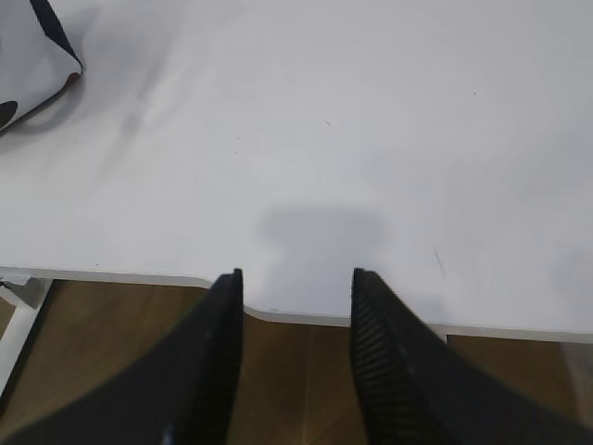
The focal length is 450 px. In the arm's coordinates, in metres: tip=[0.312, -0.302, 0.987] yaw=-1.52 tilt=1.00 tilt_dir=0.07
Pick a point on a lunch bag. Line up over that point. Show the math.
Lunch bag: pixel (28, 56)
Where the gripper would land: (301, 419)
Error right in the image: about -0.256 m
Error up in the image: about 0.324 m
Image right, in the arm's axes = (cos(yaw), sin(yaw)) = (cos(-1.52), sin(-1.52)) = (0.051, -0.999)
Image up, in the arm's axes = (-sin(yaw), cos(yaw)) = (0.999, 0.051)
Move = error right * image right + error up * image up = -0.256 * (0.051, -0.999) + 0.324 * (0.999, 0.051) = (0.311, 0.272) m
New position = tip + move = (0.312, -0.302) + (0.311, 0.272) = (0.623, -0.030) m
Distance to move = sqrt(0.311^2 + 0.272^2) = 0.413 m
Lined up before moving (within 0.02 m)? 0.413 >= 0.02, so no
